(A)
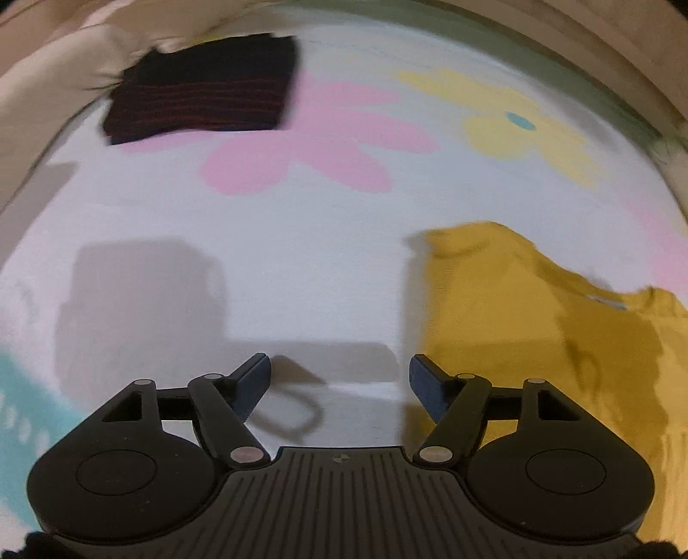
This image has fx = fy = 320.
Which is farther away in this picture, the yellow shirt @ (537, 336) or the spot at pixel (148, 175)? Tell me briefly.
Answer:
The spot at pixel (148, 175) is farther.
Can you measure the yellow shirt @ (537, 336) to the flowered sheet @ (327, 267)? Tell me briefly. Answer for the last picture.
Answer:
Approximately 5.8 in.
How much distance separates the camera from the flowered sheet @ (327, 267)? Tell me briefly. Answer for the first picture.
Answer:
That's 7.6 in.
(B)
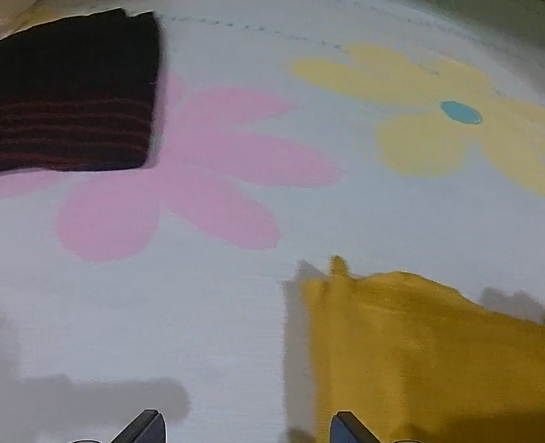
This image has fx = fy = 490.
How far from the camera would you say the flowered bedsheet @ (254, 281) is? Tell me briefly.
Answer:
The flowered bedsheet @ (254, 281) sits about 11.9 in away.
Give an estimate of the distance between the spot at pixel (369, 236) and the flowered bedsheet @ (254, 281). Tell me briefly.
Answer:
The distance is about 3.8 in.
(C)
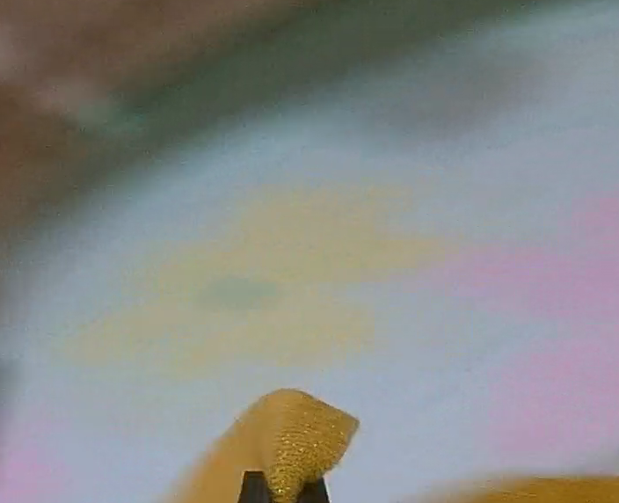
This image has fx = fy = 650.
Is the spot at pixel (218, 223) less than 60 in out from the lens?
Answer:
Yes.
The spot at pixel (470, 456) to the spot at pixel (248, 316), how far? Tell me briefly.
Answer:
~9.8 in
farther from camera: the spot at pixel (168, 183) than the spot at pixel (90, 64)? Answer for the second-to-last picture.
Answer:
No.
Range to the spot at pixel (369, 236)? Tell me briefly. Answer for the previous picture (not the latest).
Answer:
About 13.6 in from the camera.
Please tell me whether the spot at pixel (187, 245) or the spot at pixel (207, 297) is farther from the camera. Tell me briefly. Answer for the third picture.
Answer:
It's the spot at pixel (187, 245).
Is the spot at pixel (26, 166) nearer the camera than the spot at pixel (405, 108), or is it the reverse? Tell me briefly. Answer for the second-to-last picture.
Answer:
The nearer one is the spot at pixel (26, 166).
